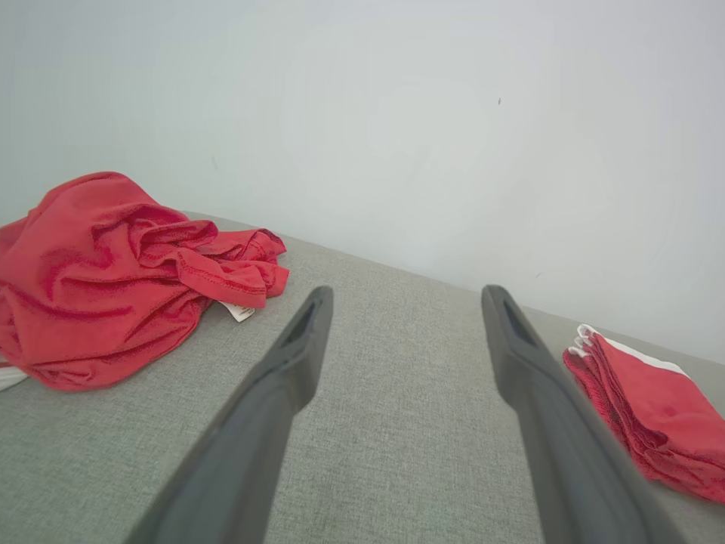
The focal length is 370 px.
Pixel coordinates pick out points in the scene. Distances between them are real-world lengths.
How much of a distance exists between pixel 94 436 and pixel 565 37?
2.224ft

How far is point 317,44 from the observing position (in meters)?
0.549

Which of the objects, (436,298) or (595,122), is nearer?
(436,298)

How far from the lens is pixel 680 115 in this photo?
51.0 cm

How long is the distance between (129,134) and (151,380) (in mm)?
537

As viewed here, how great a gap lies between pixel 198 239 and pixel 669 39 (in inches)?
26.51

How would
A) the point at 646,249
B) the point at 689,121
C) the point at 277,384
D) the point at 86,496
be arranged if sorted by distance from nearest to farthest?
the point at 277,384 < the point at 86,496 < the point at 689,121 < the point at 646,249

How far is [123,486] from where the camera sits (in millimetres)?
199

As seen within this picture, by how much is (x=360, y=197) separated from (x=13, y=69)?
0.586 meters

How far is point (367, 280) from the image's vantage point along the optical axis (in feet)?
1.445

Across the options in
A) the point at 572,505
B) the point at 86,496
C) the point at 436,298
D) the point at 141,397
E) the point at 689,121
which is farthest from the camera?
the point at 689,121

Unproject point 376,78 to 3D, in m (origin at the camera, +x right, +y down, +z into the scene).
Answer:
(0.022, -0.287, 0.555)

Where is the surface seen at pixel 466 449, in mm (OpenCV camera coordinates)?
(74, 128, 251)

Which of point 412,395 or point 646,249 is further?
point 646,249

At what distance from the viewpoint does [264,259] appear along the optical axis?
0.399m

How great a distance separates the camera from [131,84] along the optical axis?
0.604m

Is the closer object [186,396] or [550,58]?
[186,396]

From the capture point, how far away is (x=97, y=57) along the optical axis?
1.951 ft

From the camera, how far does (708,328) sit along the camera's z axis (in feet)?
2.072

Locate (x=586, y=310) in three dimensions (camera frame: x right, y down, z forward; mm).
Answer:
(428, 74, 655)

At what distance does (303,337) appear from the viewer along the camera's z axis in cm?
8.9

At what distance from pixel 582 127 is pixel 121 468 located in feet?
2.183
